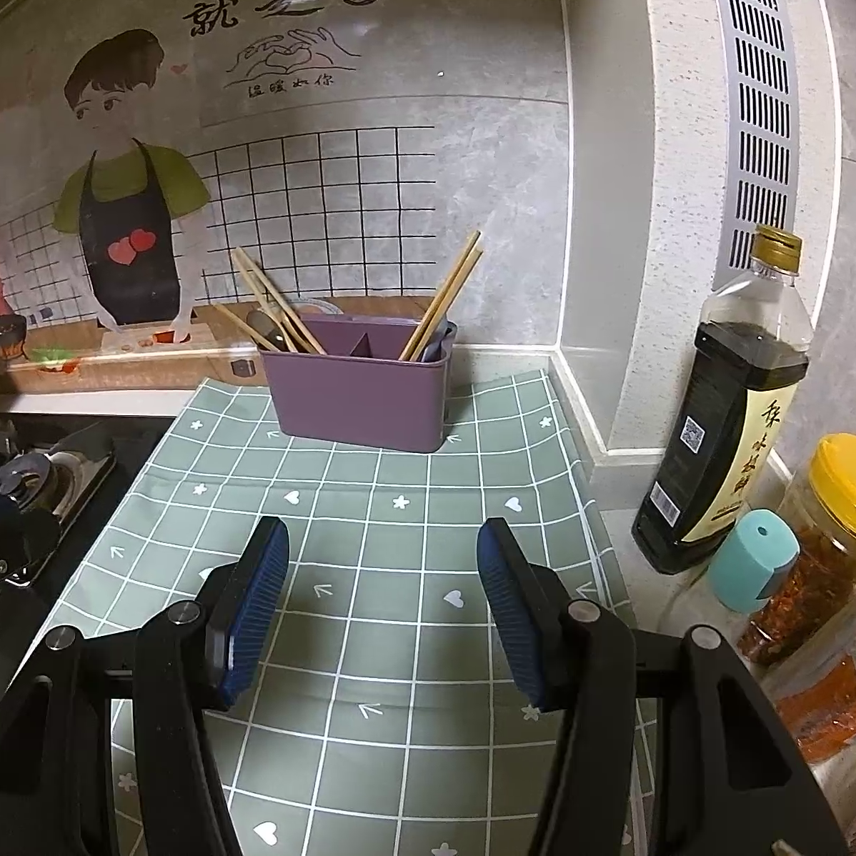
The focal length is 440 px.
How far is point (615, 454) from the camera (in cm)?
33.2
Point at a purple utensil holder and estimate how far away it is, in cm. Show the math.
Position in the image: (346, 396)
Endpoints: (264, 369), (446, 389)
Apparent size = sqrt((446 - 264)^2 + (389 - 369)^2) = 183 px
Physical size ≈ 18.0 cm
Distance = focal length * physical size / apparent size = 440 * 18.0 / 183 = 43.3 cm
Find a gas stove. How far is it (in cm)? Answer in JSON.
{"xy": [72, 467], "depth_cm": 42.8}
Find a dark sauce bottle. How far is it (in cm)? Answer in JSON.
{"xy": [751, 341], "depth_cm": 19.4}
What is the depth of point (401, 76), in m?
0.347
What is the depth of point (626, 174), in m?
0.257
